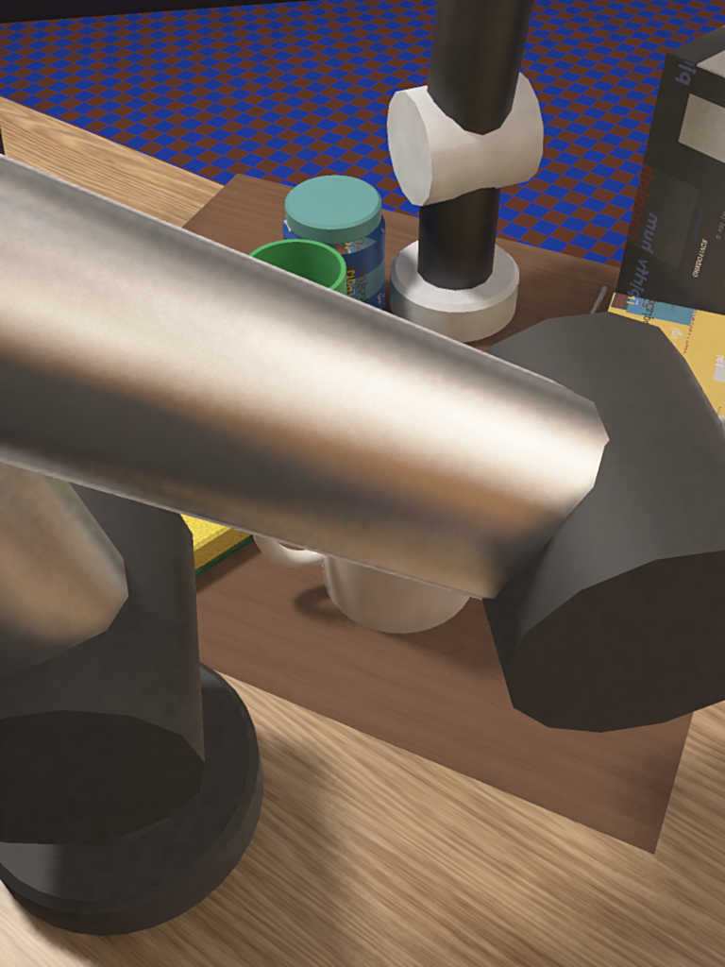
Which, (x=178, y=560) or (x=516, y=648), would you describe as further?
(x=178, y=560)

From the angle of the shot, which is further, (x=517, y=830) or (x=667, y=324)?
(x=667, y=324)

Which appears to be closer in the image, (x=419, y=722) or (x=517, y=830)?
(x=517, y=830)

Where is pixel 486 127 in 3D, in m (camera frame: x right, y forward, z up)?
(0.076, 0.615, 0.219)

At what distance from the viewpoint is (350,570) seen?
528mm

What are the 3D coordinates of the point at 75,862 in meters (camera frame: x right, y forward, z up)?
(-0.125, 0.435, -0.165)

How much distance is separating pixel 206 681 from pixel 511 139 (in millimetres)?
380

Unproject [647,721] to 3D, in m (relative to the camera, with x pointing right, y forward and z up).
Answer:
(0.101, 0.354, -0.084)

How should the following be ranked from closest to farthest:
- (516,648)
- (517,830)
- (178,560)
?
(516,648), (178,560), (517,830)

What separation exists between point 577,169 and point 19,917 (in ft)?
7.039

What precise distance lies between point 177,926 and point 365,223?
439mm

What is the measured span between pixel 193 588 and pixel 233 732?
0.316 feet

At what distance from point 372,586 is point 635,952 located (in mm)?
210

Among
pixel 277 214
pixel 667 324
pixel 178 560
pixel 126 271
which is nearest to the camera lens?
pixel 126 271

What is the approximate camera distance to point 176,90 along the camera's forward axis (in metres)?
2.569

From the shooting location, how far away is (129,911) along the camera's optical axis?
1.405ft

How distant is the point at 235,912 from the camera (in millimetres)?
454

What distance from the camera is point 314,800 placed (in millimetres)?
490

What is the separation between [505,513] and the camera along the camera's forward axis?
29.5 cm

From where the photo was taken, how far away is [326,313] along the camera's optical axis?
0.278 meters

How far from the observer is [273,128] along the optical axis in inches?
95.57

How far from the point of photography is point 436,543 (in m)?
0.296

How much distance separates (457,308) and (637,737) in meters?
0.323
